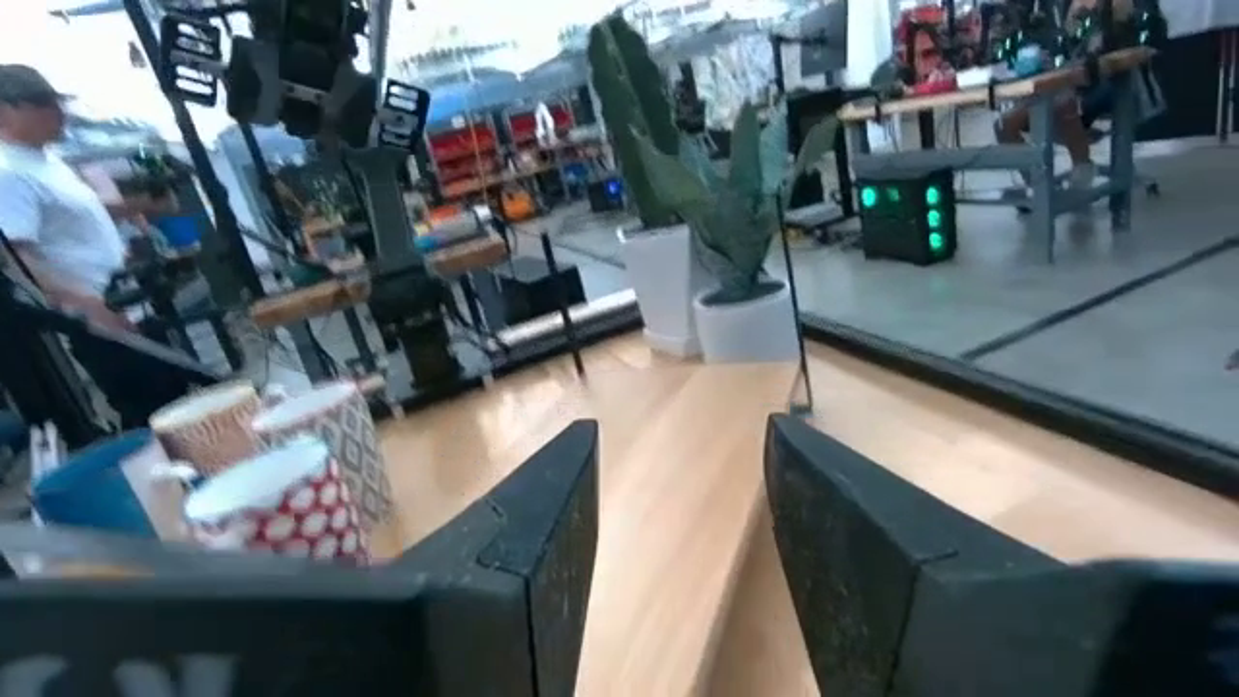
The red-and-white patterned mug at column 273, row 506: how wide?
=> approximately 8.3 centimetres
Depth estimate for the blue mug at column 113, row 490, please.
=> approximately 48.0 centimetres
